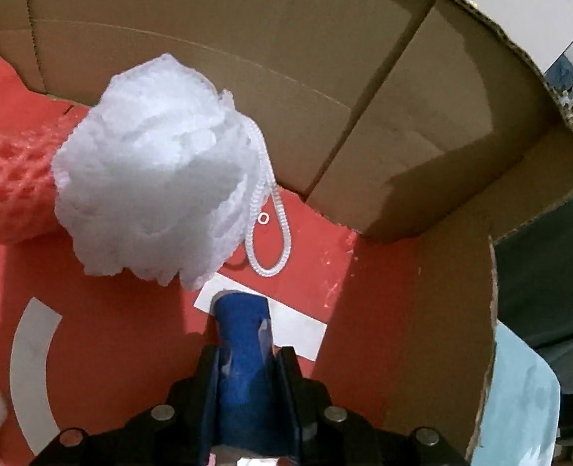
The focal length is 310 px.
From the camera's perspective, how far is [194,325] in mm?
129

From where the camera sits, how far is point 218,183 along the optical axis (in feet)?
0.29

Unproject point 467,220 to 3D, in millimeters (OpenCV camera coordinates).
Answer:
(87, -9, 130)

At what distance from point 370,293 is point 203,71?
0.462 feet

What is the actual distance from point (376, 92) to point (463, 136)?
0.04 meters

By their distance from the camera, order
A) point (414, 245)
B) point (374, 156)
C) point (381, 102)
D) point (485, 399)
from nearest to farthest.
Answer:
point (485, 399) < point (381, 102) < point (374, 156) < point (414, 245)

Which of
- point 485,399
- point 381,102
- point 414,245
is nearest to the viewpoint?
point 485,399

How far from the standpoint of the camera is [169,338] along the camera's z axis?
0.12m

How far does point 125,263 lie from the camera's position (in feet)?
0.30

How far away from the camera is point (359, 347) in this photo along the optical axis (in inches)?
5.49

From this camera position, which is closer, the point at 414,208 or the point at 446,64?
the point at 446,64

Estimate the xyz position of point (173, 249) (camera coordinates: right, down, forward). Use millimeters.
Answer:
(-36, 5, 94)

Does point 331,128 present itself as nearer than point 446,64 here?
No

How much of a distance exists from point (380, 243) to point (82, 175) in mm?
156

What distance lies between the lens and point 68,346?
0.10 metres

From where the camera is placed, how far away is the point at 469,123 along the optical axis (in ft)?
0.34

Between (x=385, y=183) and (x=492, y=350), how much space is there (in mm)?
92

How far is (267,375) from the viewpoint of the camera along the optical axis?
0.10 meters

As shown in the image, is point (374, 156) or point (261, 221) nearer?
point (374, 156)

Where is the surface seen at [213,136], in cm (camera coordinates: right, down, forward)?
(-2.1, -2.9, 8.6)

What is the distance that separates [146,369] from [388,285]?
127mm

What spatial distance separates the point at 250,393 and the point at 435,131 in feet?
0.41

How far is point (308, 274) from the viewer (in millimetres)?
161
